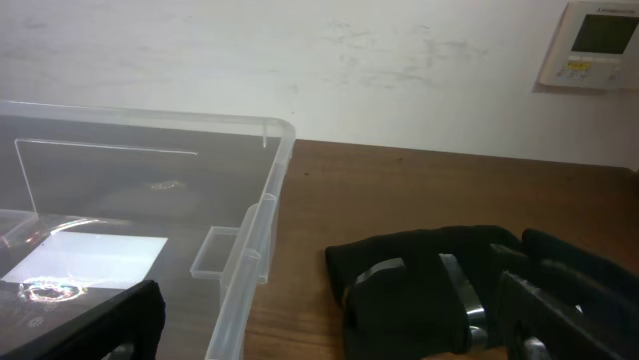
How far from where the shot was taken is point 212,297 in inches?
11.72

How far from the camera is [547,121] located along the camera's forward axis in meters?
0.586

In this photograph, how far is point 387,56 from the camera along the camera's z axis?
55.3 cm

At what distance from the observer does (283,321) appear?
28.3 centimetres

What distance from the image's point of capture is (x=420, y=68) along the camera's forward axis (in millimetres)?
558

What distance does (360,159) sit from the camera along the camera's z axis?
579 millimetres

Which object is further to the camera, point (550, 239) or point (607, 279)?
point (550, 239)

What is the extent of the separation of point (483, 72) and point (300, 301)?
0.493 m

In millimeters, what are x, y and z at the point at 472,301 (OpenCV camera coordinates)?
(116, 91, 240)

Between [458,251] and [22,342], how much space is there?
35.5cm

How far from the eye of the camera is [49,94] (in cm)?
62.0

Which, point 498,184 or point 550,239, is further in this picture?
point 498,184

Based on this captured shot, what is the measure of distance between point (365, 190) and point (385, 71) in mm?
224

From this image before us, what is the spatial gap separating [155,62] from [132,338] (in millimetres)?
613

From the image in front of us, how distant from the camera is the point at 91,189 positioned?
354mm

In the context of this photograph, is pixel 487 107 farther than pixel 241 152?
Yes

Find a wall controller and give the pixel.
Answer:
(597,42)

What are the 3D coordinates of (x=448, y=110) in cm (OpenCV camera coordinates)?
(24.1, -12.4, 58.9)
